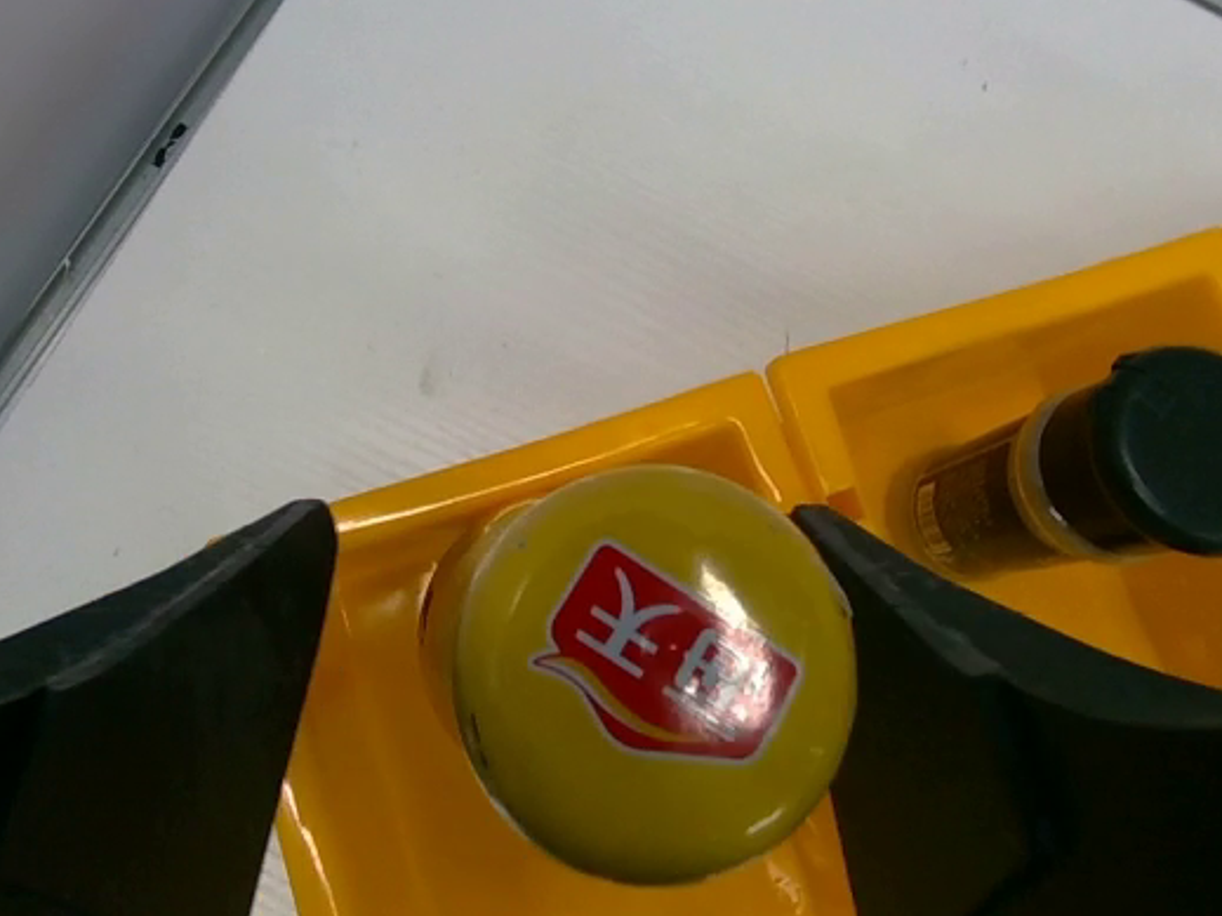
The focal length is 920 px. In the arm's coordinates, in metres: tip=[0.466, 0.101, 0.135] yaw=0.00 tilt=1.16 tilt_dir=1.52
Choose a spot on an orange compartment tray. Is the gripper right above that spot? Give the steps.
Orange compartment tray: pixel (410, 874)
Where the gripper would land: (559, 522)
Offset right in the picture ≈ -0.027 m
Offset up in the picture ≈ -0.073 m
Picture right, in the arm's axes = (cos(yaw), sin(yaw)) = (cos(0.00), sin(0.00)) = (1.000, 0.000)
Picture up, in the arm's axes = (-sin(yaw), cos(yaw)) = (0.000, 1.000)
Move = offset right × picture right + offset up × picture up = -0.027 × (1.000, 0.000) + (-0.073) × (0.000, 1.000) = (-0.027, -0.073) m
Target = tip + move = (0.466, 0.101) + (-0.027, -0.073) = (0.439, 0.028) m
Length of the move = √((-0.027)² + (-0.073)²) = 0.078 m
Lined up (within 0.02 m)? 0.078 ≥ 0.02, so no
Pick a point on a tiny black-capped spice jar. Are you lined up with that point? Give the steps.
Tiny black-capped spice jar: pixel (1176, 455)
Where the gripper would land: (559, 522)
Offset right in the picture ≈ 0.116 m
Offset up in the picture ≈ 0.016 m
Picture right, in the arm's axes = (cos(yaw), sin(yaw)) = (cos(0.00), sin(0.00)) = (1.000, 0.000)
Picture up, in the arm's axes = (-sin(yaw), cos(yaw)) = (0.000, 1.000)
Move = offset right × picture right + offset up × picture up = 0.116 × (1.000, 0.000) + 0.016 × (0.000, 1.000) = (0.116, 0.016) m
Target = tip + move = (0.466, 0.101) + (0.116, 0.016) = (0.582, 0.117) m
Length of the move = √(0.116² + 0.016²) = 0.117 m
Lined up (within 0.02 m)? 0.117 ≥ 0.02, so no
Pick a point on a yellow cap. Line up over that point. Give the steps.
Yellow cap: pixel (641, 639)
Where the gripper would land: (559, 522)
Offset right in the picture ≈ 0.002 m
Offset up in the picture ≈ -0.021 m
Picture right, in the arm's axes = (cos(yaw), sin(yaw)) = (cos(0.00), sin(0.00)) = (1.000, 0.000)
Picture up, in the arm's axes = (-sin(yaw), cos(yaw)) = (0.000, 1.000)
Move = offset right × picture right + offset up × picture up = 0.002 × (1.000, 0.000) + (-0.021) × (0.000, 1.000) = (0.002, -0.021) m
Target = tip + move = (0.466, 0.101) + (0.002, -0.021) = (0.468, 0.080) m
Length of the move = √(0.002² + (-0.021)²) = 0.021 m
Lined up already (within 0.02 m)? 0.021 ≥ 0.02, so no
